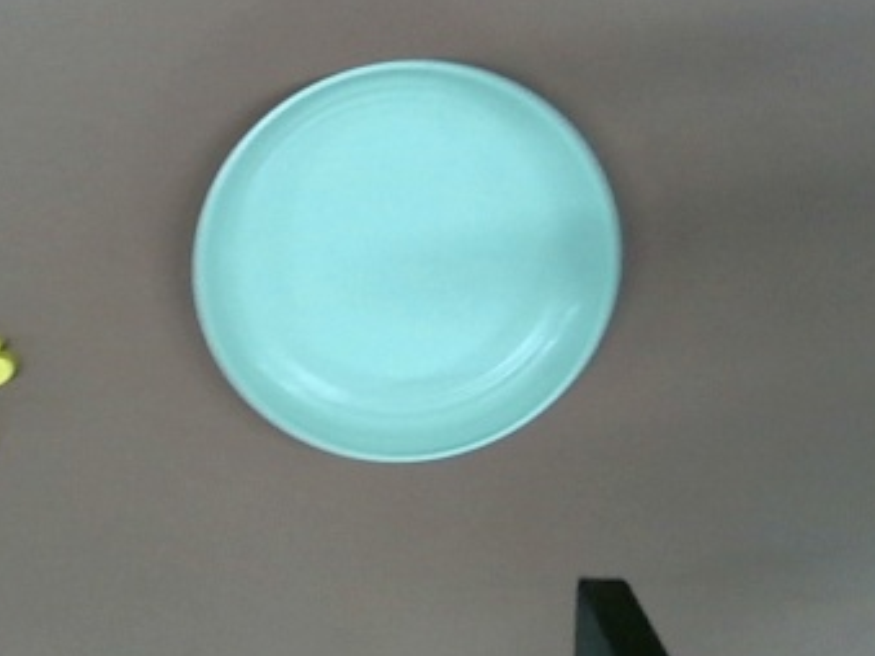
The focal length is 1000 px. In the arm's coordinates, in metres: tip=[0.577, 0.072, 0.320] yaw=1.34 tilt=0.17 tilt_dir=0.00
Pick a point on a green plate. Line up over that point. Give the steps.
Green plate: pixel (406, 259)
Where the gripper would land: (300, 174)
Offset right in the picture ≈ 0.050 m
Offset up in the picture ≈ -0.044 m
Picture right, in the arm's axes = (cos(yaw), sin(yaw)) = (cos(1.34), sin(1.34)) = (0.229, 0.973)
Picture up, in the arm's axes = (-sin(yaw), cos(yaw)) = (-0.973, 0.229)
Move = offset right × picture right + offset up × picture up = 0.050 × (0.229, 0.973) + (-0.044) × (-0.973, 0.229) = (0.054, 0.039) m
Target = tip + move = (0.577, 0.072) + (0.054, 0.039) = (0.631, 0.111) m
Distance to move = √(0.054² + 0.039²) = 0.067 m
Lined up to begin with (within 0.02 m)? 0.067 ≥ 0.02, so no
